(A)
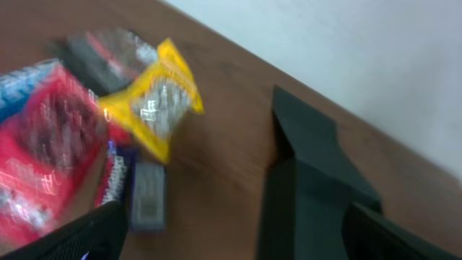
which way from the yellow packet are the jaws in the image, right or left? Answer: right
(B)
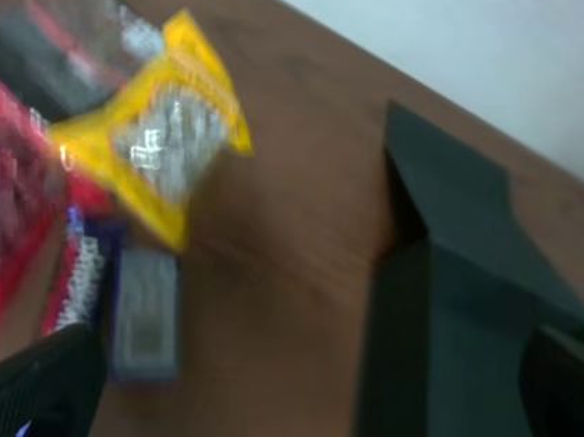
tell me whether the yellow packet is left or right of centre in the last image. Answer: left
